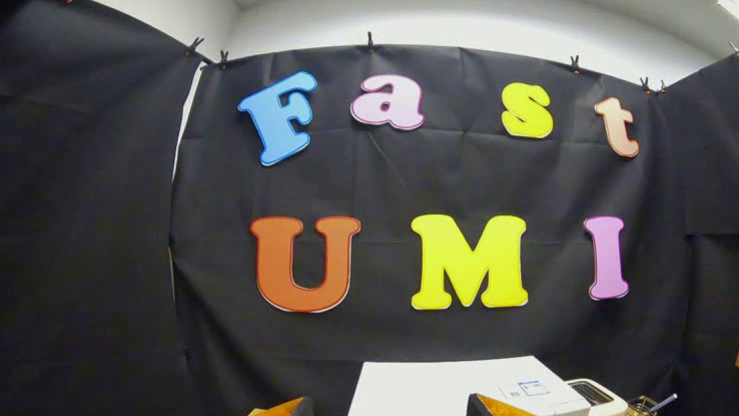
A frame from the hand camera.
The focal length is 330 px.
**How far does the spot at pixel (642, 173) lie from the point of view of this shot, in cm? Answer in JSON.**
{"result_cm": 78.3}

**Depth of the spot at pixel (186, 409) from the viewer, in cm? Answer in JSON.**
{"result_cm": 65.3}

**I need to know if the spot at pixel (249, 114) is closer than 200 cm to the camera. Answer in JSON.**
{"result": true}

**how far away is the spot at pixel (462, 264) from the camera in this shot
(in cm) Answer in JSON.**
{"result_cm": 81.8}

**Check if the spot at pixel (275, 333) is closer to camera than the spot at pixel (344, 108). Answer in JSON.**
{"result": true}

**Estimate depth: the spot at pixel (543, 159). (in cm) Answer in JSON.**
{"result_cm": 87.6}

